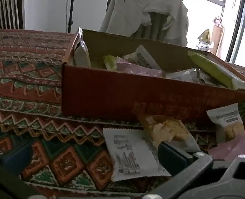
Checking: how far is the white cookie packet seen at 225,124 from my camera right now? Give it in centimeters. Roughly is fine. 24
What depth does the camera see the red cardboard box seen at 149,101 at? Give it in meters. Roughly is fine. 0.25
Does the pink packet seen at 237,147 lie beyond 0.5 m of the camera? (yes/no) No
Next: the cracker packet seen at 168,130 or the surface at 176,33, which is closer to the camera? cracker packet seen at 168,130
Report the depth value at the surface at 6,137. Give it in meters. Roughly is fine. 0.19
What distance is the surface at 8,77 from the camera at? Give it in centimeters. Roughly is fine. 30
